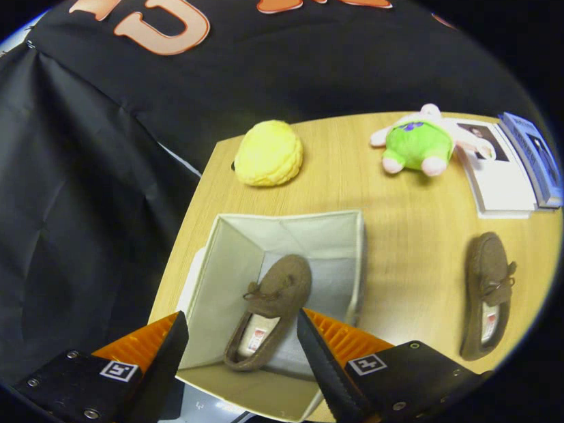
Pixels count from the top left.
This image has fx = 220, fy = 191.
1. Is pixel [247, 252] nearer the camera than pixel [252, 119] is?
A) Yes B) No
A)
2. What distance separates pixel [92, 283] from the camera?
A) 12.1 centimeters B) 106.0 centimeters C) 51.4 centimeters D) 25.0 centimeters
C)
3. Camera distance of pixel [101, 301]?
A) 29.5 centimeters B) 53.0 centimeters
B)
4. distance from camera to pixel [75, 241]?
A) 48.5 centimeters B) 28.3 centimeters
A)
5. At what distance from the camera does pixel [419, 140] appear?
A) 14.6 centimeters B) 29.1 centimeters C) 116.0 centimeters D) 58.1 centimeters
B)
